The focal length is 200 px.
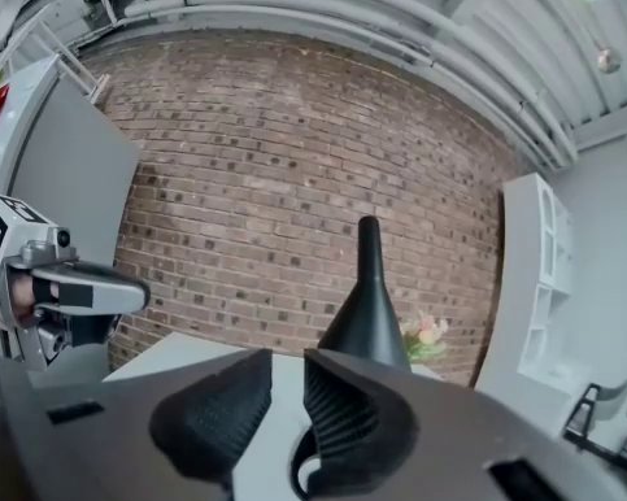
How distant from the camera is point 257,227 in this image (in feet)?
2.550

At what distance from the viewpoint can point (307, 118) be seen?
0.841m

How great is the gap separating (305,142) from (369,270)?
749mm

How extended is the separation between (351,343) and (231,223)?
0.677 m

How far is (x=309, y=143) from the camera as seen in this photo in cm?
83.7

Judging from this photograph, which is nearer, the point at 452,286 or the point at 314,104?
the point at 314,104

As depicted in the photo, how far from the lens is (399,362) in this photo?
23.4cm

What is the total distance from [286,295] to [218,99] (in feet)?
3.272

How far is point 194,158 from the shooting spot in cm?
72.5

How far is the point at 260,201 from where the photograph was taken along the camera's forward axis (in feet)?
2.568

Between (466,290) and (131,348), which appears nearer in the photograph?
(131,348)

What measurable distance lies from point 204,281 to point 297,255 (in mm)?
404

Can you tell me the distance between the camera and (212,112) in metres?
0.746

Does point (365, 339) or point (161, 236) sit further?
point (161, 236)

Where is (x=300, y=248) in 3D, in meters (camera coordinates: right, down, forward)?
(-0.053, -0.008, 0.813)

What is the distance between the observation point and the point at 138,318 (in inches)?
25.50

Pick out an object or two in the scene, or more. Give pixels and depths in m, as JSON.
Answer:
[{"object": "lamp", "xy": [368, 305], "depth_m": 0.278}]

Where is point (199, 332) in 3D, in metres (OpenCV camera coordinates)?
(-0.476, 0.353, 0.710)
